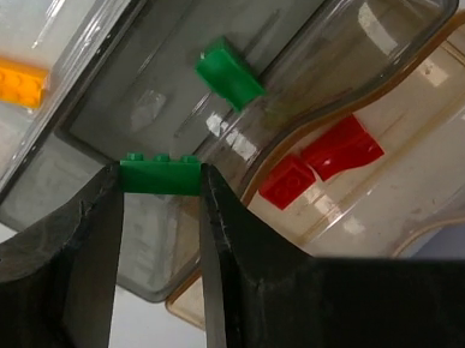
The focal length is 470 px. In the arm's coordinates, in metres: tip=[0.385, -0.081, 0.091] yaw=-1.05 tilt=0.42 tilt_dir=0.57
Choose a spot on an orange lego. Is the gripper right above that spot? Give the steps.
Orange lego: pixel (6, 81)
Spot straight below the gripper: (160, 173)
Gap right in the image ≈ -0.073 m
Gap up in the image ≈ 0.004 m
Image right, in the arm's axes = (cos(yaw), sin(yaw)) = (cos(-1.05), sin(-1.05)) = (0.498, -0.867)
Image up, in the arm's axes = (-sin(yaw), cos(yaw)) = (0.867, 0.498)
Move = gap right * image right + gap up * image up = -0.073 * (0.498, -0.867) + 0.004 * (0.867, 0.498) = (-0.033, 0.065) m
New position = tip + move = (0.385, -0.081) + (-0.033, 0.065) = (0.352, -0.016) m
Distance to move = sqrt((-0.033)^2 + 0.065^2) = 0.073 m
Lined up (within 0.02 m)? 0.073 >= 0.02, so no
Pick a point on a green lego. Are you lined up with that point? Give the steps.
Green lego: pixel (161, 177)
Spot straight below the gripper: (160, 173)
Gap right in the image ≈ 0.001 m
Gap up in the image ≈ 0.005 m
Image right, in the arm's axes = (cos(yaw), sin(yaw)) = (cos(-1.05), sin(-1.05)) = (0.498, -0.867)
Image up, in the arm's axes = (-sin(yaw), cos(yaw)) = (0.867, 0.498)
Move = gap right * image right + gap up * image up = 0.001 * (0.498, -0.867) + 0.005 * (0.867, 0.498) = (0.005, 0.002) m
New position = tip + move = (0.385, -0.081) + (0.005, 0.002) = (0.390, -0.079) m
Distance to move = sqrt(0.005^2 + 0.002^2) = 0.005 m
Lined up (within 0.02 m)? 0.005 < 0.02, so yes
